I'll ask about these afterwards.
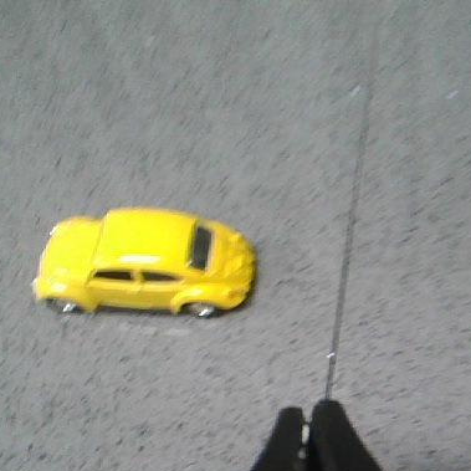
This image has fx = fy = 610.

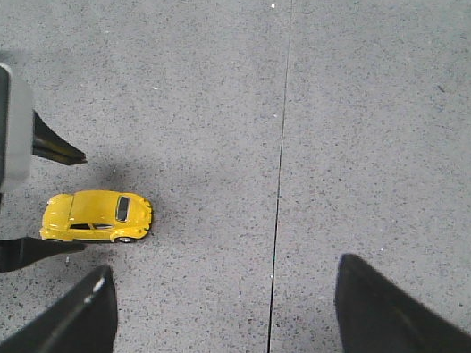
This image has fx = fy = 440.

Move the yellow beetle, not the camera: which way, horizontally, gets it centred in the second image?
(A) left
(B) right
(B) right

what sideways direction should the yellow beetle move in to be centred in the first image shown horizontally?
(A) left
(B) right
(B) right

